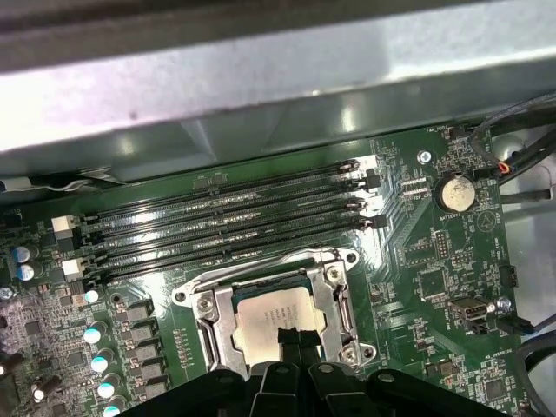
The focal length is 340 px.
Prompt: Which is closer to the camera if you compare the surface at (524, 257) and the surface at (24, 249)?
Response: The surface at (24, 249)

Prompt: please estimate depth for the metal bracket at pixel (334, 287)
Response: 0.189 meters

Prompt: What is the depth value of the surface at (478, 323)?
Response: 0.198 meters

